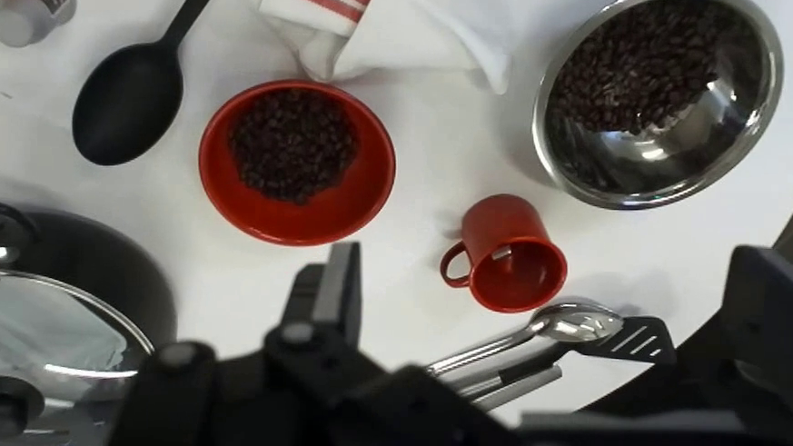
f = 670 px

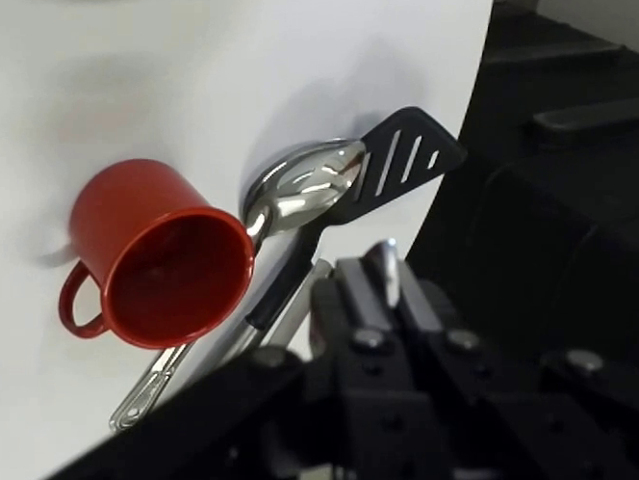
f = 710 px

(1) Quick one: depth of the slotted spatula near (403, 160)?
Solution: Approx. 0.455 metres.
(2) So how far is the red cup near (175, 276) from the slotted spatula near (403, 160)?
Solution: Approx. 0.165 metres.
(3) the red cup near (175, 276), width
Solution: Approx. 0.104 metres.
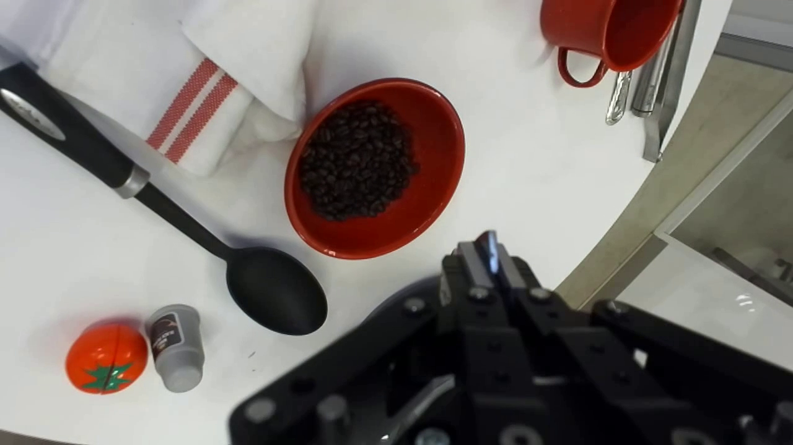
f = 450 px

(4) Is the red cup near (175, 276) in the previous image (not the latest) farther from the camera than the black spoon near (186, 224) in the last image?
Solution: Yes.
